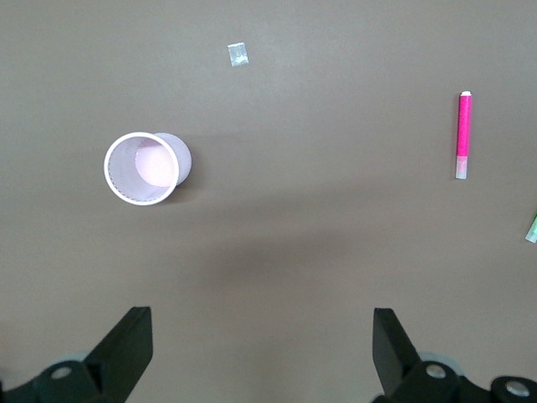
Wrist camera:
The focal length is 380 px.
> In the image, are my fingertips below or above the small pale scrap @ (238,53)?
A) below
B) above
A)
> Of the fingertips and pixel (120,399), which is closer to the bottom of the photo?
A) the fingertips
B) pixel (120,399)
B)
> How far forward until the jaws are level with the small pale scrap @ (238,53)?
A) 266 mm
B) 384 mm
B)
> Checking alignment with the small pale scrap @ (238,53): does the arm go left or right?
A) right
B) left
B)
